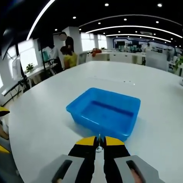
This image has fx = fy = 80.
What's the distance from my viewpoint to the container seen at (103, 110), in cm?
About 24.0 cm from the camera.
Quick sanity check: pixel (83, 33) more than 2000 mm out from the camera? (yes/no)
Yes
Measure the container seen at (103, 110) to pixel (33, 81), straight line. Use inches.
I get 123.2 in.
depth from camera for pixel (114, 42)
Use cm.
It's 474.8 cm away.
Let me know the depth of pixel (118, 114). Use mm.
216 mm or so.
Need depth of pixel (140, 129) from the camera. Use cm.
Maybe 16.1 cm.
